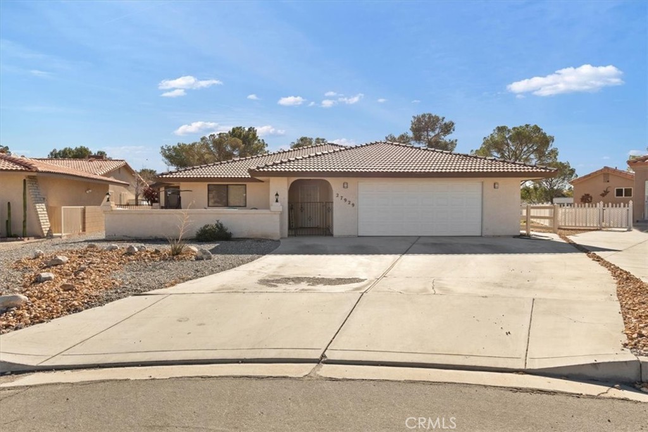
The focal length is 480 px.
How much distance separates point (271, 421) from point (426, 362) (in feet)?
7.04

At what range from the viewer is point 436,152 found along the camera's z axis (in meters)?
22.9

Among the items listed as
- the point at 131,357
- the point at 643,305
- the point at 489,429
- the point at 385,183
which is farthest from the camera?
the point at 385,183

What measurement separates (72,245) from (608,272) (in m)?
16.3

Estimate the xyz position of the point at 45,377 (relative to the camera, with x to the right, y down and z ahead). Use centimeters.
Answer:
(-316, 184, 542)

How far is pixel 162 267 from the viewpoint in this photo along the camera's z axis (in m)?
11.7

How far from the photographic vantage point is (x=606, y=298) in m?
8.41

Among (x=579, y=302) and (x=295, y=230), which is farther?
(x=295, y=230)

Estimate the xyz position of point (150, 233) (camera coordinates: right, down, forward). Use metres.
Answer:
(-6.81, 0.67, 18.73)

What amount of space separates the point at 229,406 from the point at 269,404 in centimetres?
38

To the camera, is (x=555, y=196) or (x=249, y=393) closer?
(x=249, y=393)

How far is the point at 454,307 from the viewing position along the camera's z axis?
25.6ft

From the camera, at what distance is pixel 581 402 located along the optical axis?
4.63m

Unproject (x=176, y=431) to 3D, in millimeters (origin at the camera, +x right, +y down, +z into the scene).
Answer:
(-1273, 1853, 4117)

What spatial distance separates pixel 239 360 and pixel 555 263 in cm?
997

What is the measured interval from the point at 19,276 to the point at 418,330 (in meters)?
8.78

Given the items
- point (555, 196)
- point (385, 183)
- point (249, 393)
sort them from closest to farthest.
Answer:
1. point (249, 393)
2. point (385, 183)
3. point (555, 196)

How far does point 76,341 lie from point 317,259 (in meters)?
7.78

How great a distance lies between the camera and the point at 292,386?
5.00 m

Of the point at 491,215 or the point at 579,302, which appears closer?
the point at 579,302

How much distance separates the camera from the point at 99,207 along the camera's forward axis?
27.3 meters

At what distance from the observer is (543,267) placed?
1202cm

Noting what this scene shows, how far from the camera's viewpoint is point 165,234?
61.1 ft
